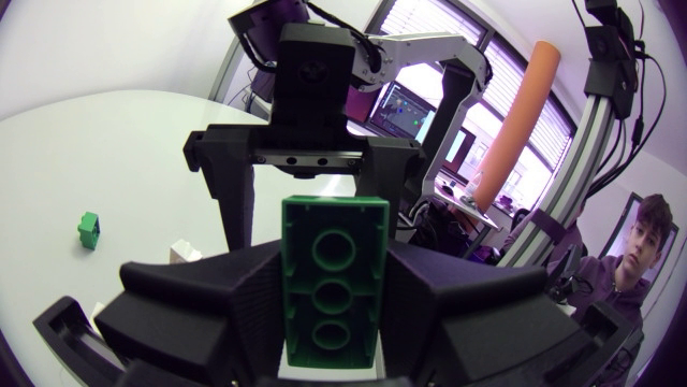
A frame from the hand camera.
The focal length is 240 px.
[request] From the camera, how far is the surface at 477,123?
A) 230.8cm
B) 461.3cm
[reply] A) 230.8cm
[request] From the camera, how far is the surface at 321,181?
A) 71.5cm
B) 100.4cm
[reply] A) 71.5cm
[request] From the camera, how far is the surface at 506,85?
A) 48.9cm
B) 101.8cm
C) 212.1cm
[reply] C) 212.1cm
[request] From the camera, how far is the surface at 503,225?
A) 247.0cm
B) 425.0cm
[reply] A) 247.0cm
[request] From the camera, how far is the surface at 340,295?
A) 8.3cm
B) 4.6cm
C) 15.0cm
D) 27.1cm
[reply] A) 8.3cm
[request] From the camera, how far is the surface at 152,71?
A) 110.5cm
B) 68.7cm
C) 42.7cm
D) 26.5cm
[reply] B) 68.7cm
